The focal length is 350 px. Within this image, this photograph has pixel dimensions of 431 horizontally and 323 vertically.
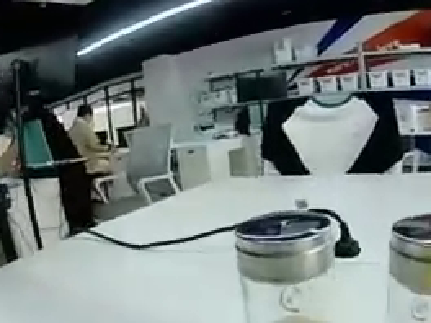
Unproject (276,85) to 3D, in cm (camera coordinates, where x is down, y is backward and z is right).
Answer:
(-85.0, -371.7, 66.4)

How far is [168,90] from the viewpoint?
17.896 ft

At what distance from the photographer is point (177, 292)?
37.1 cm

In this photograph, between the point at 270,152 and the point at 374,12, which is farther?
the point at 374,12

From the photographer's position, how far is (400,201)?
601 millimetres

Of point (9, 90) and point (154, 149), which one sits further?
point (154, 149)

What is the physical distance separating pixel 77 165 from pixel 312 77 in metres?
3.92

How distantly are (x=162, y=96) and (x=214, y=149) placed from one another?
2291 millimetres

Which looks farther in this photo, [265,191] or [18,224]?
[18,224]

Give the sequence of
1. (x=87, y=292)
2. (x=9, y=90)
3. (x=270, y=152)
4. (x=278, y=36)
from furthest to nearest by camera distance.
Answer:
(x=278, y=36)
(x=9, y=90)
(x=270, y=152)
(x=87, y=292)

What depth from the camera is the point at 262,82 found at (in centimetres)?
375.3

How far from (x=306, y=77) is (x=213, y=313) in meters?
5.13

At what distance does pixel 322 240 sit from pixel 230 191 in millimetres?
760

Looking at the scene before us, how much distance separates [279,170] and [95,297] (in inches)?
32.97

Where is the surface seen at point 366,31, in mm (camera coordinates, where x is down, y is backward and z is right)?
(-1993, -4529, 2186)

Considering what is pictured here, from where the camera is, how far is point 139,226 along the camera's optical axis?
0.69 metres

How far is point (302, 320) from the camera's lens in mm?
164

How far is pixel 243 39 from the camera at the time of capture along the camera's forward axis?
5.36 metres

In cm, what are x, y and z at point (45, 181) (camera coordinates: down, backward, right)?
(10.5, -196.1, -106.7)

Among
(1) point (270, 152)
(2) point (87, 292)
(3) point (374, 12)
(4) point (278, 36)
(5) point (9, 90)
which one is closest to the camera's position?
(2) point (87, 292)

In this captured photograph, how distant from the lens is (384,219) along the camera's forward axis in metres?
0.51

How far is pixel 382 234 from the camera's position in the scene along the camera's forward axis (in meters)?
0.45

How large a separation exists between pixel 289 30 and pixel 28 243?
475.4 centimetres
